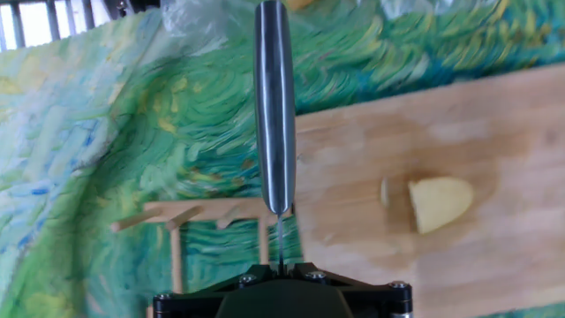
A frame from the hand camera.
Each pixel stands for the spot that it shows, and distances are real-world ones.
Euclidean the spot at pixel (47, 260)–the spot at pixel (80, 152):
0.12 metres
range to the spot at pixel (63, 104):
0.43 metres
the spot at pixel (88, 38) z-depth:
0.42 metres
